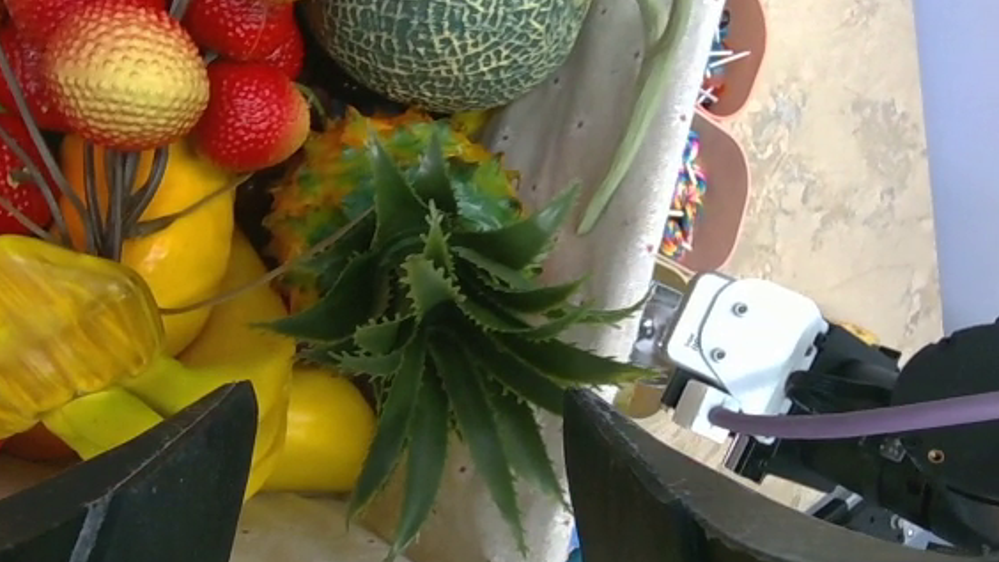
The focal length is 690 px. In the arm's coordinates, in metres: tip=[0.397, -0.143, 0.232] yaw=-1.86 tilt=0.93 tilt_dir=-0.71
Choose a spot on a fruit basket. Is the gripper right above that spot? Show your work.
Fruit basket: at (647, 85)
Going straight down, the gripper lands at: (283, 353)
Gap right in the image ≈ 0.092 m
Gap up in the image ≈ 0.085 m
Image right, in the arm's axes = (cos(yaw), sin(yaw)) = (cos(-1.86), sin(-1.86)) = (-0.285, -0.958)
Image up, in the arm's axes = (-sin(yaw), cos(yaw)) = (0.958, -0.285)
Move = gap right * image right + gap up * image up = 0.092 * (-0.285, -0.958) + 0.085 * (0.958, -0.285) = (0.055, -0.112) m
New position = tip + move = (0.397, -0.143) + (0.055, -0.112) = (0.452, -0.255) m
Distance to move = sqrt(0.055^2 + (-0.112)^2) = 0.125 m
Lined up (within 0.02 m)? 0.125 >= 0.02, so no
